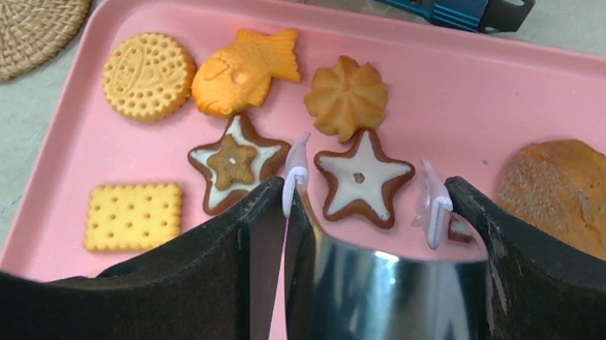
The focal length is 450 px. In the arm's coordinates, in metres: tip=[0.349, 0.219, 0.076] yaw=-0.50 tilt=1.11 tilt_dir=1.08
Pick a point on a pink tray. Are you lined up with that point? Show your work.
Pink tray: at (491, 93)
Spot straight below the gripper: (371, 202)
Error right in the picture ≈ 0.063 m
Error up in the picture ≈ 0.057 m
Picture right, in the arm's axes = (cos(yaw), sin(yaw)) = (cos(-0.50), sin(-0.50)) = (0.878, -0.479)
Picture up, in the arm's axes = (-sin(yaw), cos(yaw)) = (0.479, 0.878)
Move = error right * picture right + error up * picture up = 0.063 * (0.878, -0.479) + 0.057 * (0.479, 0.878) = (0.083, 0.020) m
New position = tip + move = (0.349, 0.219) + (0.083, 0.020) = (0.432, 0.239) m
Distance to move = sqrt(0.083^2 + 0.020^2) = 0.085 m
Lined up (within 0.02 m)? 0.085 >= 0.02, so no
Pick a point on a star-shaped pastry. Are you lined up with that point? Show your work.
Star-shaped pastry: at (366, 176)
Spot straight below the gripper: (371, 202)
Error right in the picture ≈ -0.003 m
Error up in the picture ≈ 0.013 m
Picture right, in the arm's axes = (cos(yaw), sin(yaw)) = (cos(-0.50), sin(-0.50)) = (0.878, -0.479)
Picture up, in the arm's axes = (-sin(yaw), cos(yaw)) = (0.479, 0.878)
Move = error right * picture right + error up * picture up = -0.003 * (0.878, -0.479) + 0.013 * (0.479, 0.878) = (0.004, 0.013) m
New position = tip + move = (0.349, 0.219) + (0.004, 0.013) = (0.353, 0.232) m
Distance to move = sqrt(0.004^2 + 0.013^2) = 0.014 m
Lined up (within 0.02 m)? 0.014 < 0.02, so yes
